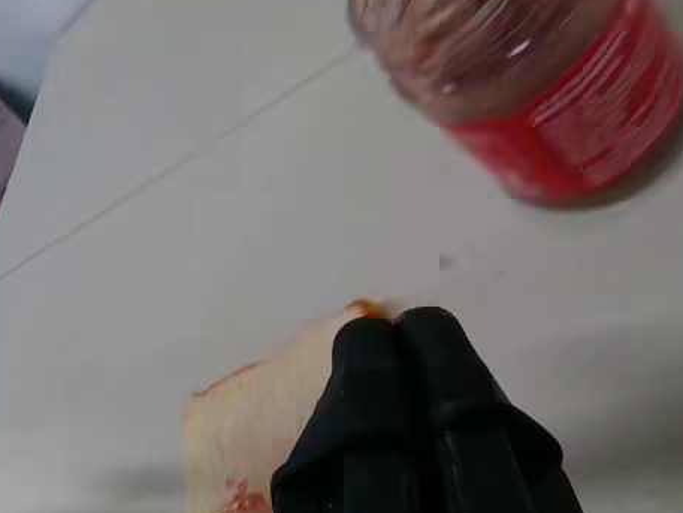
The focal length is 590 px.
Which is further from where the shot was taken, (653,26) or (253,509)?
(253,509)

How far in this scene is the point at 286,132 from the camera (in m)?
0.308

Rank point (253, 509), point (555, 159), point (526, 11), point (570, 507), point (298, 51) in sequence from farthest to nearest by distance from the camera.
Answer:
point (298, 51)
point (253, 509)
point (555, 159)
point (526, 11)
point (570, 507)

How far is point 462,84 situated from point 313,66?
0.190 m

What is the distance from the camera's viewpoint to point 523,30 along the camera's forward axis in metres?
0.129

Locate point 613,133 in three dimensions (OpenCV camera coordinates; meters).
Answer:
(0.068, -0.031, 0.150)

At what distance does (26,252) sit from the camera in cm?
56.8

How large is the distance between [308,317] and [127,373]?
146 mm

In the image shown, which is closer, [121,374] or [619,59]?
[619,59]

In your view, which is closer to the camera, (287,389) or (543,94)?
(543,94)

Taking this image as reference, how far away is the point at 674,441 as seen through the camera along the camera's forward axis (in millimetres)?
135

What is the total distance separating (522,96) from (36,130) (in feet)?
2.331

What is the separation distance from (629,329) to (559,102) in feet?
0.204

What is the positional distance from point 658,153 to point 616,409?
7.3cm

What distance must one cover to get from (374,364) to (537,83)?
0.288 ft

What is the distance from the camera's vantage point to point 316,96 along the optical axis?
0.301 metres

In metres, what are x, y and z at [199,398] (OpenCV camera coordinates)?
(-0.065, 0.065, 0.267)

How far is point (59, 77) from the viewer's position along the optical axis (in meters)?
0.731

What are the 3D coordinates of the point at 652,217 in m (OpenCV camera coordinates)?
(0.085, -0.010, 0.162)

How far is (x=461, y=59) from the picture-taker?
135 mm

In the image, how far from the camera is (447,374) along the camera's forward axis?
2.86 inches

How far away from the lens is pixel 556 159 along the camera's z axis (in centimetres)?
15.4

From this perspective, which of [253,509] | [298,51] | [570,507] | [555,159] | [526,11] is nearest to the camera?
[570,507]
